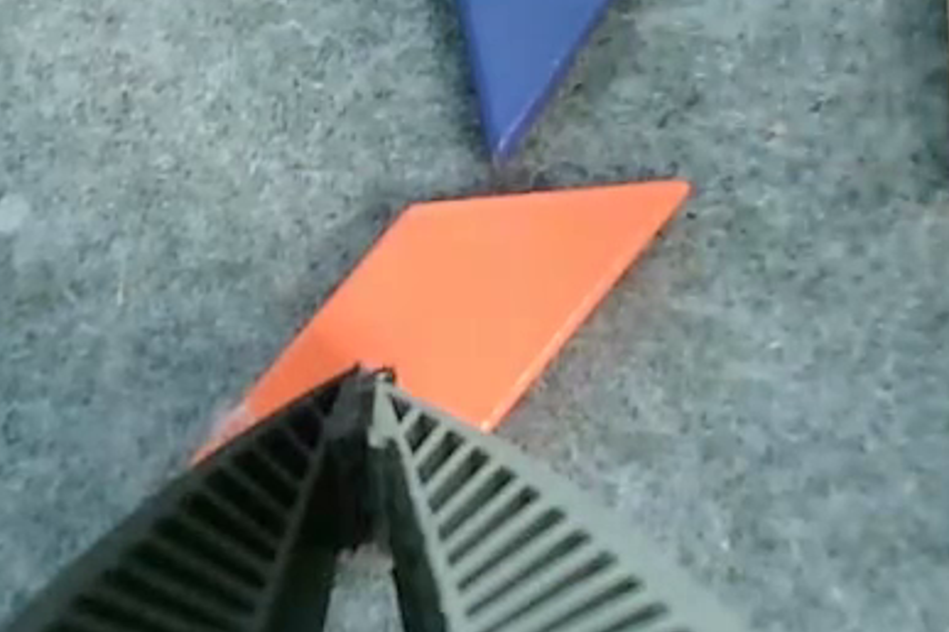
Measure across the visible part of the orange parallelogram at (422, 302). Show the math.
True size ≈ 2.5 cm
Endpoints: (366, 254), (526, 391)
Apparent size = √((526 - 366)² + (391 - 254)²) = 211 px
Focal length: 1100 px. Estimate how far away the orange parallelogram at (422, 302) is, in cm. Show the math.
Depth = focal length · true size / apparent size = 1100 · 2.5 / 211 = 13.0 cm
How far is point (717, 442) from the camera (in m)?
0.14
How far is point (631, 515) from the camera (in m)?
0.14
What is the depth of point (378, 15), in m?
0.15
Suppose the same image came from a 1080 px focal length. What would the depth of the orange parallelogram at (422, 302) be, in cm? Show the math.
Depth = focal length · true size / apparent size = 1080 · 2.5 / 211 = 12.8 cm
